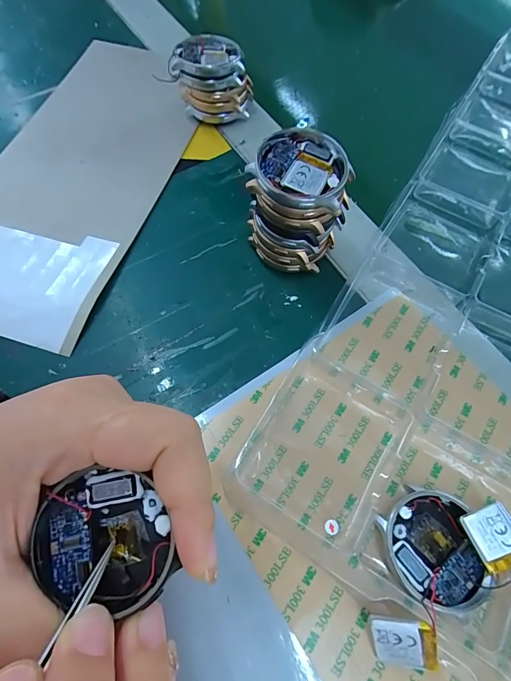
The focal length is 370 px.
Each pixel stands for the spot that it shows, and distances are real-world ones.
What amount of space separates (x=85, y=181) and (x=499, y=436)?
1.136 ft

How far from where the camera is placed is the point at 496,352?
0.673 feet

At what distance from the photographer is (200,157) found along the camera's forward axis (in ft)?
0.909

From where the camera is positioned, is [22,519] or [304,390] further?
[304,390]

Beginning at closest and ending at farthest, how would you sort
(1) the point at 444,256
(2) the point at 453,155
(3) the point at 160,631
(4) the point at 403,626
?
(3) the point at 160,631 < (4) the point at 403,626 < (1) the point at 444,256 < (2) the point at 453,155

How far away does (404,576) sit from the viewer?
0.504 feet

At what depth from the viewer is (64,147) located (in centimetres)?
30.1

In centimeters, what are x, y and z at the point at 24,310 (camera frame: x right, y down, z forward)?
(-13.3, -1.7, 21.6)

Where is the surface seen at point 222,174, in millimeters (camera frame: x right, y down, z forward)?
(-23, -117, 262)

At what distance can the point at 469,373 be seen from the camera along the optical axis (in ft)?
0.652

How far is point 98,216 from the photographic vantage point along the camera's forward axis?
0.338m

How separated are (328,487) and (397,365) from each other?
0.244ft

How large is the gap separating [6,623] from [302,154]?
0.206m

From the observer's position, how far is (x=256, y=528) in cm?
17.1

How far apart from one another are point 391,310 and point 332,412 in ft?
0.230

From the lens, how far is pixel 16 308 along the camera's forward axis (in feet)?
0.704

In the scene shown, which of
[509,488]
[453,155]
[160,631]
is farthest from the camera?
[453,155]

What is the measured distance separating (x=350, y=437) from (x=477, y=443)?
62mm

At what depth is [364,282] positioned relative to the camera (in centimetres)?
22.2

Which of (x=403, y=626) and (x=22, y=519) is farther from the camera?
(x=403, y=626)

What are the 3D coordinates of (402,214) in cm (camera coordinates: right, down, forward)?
(9.7, -8.3, 24.5)

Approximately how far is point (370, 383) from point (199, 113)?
0.229m

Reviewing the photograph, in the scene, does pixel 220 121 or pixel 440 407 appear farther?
pixel 220 121
